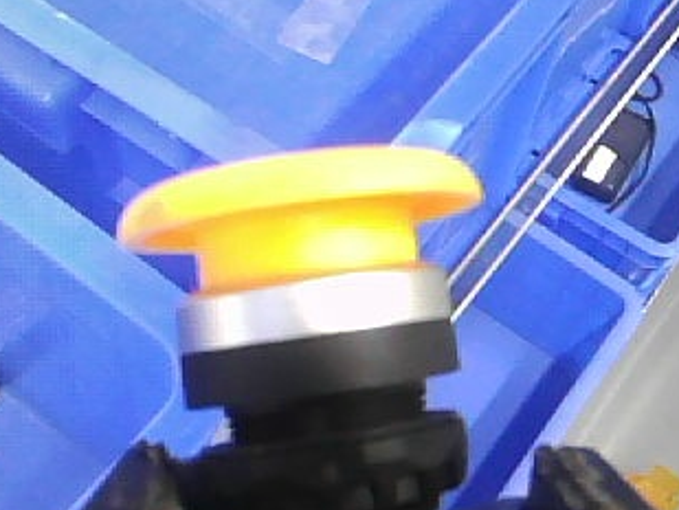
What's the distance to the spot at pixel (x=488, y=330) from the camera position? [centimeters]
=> 110.9 cm
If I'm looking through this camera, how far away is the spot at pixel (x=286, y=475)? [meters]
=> 0.103 m
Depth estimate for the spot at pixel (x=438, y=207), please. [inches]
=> 4.6 in
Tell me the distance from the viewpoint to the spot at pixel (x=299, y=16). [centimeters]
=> 56.3 cm
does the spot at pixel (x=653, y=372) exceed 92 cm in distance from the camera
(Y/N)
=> Y
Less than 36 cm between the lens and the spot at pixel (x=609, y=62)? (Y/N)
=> N
